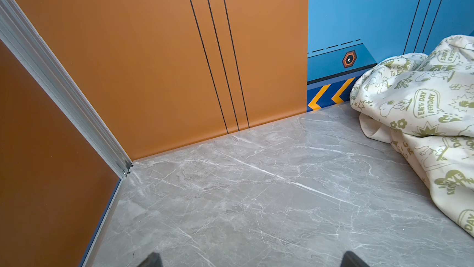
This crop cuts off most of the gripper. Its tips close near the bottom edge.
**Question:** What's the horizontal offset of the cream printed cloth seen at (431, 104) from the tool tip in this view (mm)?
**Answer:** 322 right

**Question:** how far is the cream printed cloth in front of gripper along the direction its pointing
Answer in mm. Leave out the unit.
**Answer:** 266

